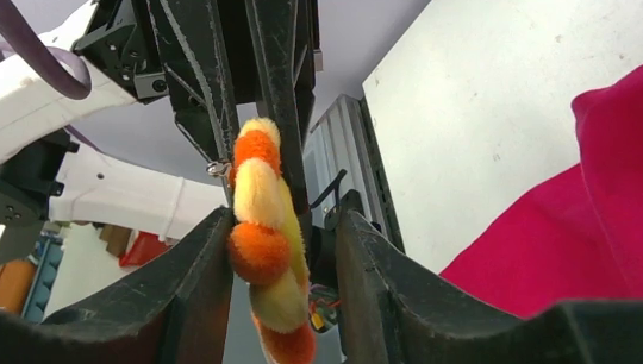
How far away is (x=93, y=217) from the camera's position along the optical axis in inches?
18.94

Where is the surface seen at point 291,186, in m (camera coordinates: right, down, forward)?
(-0.009, 0.001, 0.156)

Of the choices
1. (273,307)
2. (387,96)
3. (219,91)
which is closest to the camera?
(273,307)

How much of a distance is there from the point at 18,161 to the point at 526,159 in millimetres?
444

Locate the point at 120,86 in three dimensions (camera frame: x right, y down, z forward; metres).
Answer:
(-0.130, -0.062, 0.324)

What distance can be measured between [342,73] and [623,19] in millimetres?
413

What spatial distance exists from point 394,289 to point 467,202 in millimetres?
434

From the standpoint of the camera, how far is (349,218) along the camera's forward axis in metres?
0.131

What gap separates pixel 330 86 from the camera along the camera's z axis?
30.92 inches

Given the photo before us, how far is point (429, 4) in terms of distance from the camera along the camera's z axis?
0.670 m

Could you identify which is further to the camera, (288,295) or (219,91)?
(219,91)

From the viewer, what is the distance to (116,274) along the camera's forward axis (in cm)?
270.7

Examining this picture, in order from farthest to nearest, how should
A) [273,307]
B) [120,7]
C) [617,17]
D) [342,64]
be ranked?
[342,64] → [617,17] → [120,7] → [273,307]

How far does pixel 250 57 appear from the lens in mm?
172

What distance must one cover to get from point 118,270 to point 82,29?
264.4 cm

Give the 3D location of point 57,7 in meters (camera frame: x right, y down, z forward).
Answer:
(-0.339, -0.224, 0.633)

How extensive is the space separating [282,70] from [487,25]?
0.466 metres

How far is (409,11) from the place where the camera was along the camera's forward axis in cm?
70.4

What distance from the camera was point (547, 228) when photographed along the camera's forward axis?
1.345 feet

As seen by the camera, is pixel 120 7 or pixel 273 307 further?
pixel 120 7

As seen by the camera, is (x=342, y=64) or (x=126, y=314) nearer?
(x=126, y=314)

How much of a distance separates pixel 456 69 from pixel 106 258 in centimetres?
258.6

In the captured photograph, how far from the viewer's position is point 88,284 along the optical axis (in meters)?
2.588
